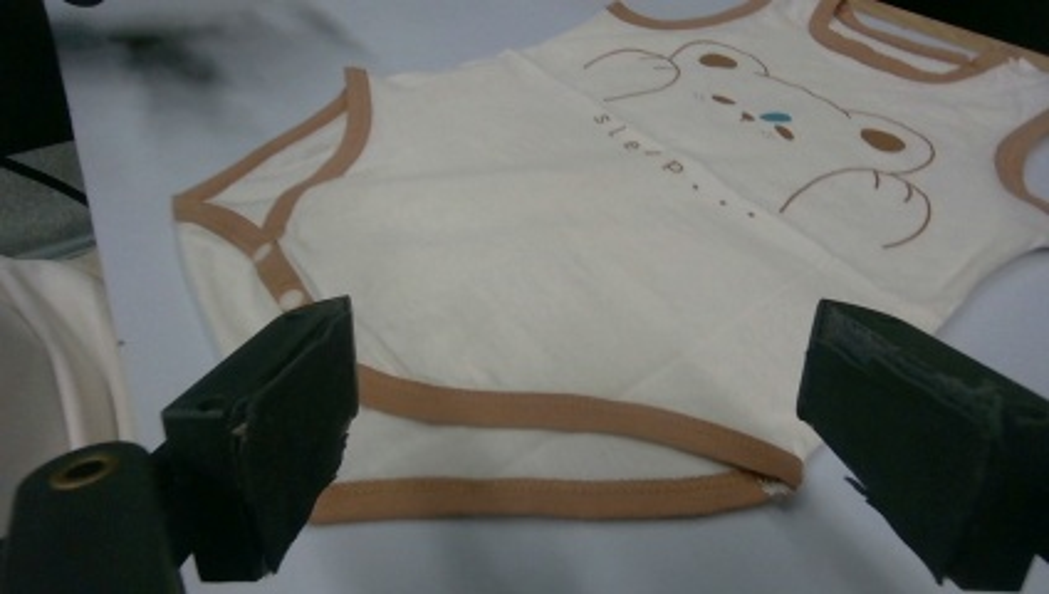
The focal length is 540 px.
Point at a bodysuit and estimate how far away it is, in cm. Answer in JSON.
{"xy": [595, 223], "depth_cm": 22.9}
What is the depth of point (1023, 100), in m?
0.30
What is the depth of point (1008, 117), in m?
0.29
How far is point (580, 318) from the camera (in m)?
0.19
